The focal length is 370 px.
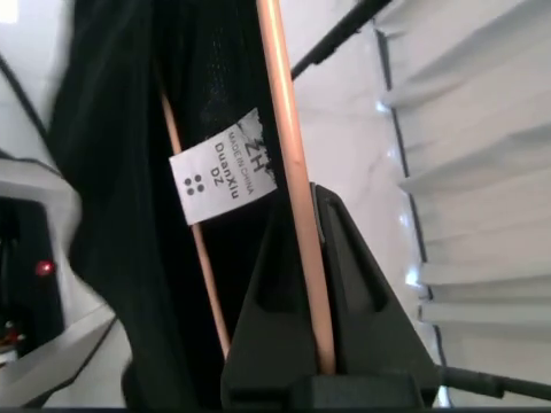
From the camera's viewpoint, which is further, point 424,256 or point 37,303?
point 424,256

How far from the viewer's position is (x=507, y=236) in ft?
4.33

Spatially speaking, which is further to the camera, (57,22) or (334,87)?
(334,87)

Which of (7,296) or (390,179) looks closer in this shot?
(7,296)

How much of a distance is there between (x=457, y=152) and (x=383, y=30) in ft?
2.27

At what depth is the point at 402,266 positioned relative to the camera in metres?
1.52

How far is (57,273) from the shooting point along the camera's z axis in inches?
28.32

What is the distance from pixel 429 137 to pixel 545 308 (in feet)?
2.48

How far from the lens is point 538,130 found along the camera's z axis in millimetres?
1183

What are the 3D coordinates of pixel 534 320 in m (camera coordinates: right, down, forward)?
(0.802, 0.354, 1.146)

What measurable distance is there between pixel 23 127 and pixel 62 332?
0.57m

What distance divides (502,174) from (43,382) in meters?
1.46

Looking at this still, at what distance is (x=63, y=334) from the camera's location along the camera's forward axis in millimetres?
699

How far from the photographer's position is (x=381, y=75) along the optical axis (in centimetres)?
170.5

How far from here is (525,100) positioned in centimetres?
121.9

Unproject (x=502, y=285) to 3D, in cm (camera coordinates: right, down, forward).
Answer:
(78.3, 27.2, 128.1)

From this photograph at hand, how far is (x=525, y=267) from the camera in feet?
4.05

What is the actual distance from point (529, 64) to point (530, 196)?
1.415 ft

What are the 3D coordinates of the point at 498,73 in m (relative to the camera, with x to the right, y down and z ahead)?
(0.778, -0.463, 1.294)

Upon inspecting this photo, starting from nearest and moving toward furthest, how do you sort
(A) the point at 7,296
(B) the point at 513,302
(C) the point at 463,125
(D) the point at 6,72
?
1. (A) the point at 7,296
2. (D) the point at 6,72
3. (B) the point at 513,302
4. (C) the point at 463,125

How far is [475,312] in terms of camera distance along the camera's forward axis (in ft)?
4.28

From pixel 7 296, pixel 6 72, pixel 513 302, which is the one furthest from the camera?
pixel 513 302

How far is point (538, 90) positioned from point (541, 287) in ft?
2.06
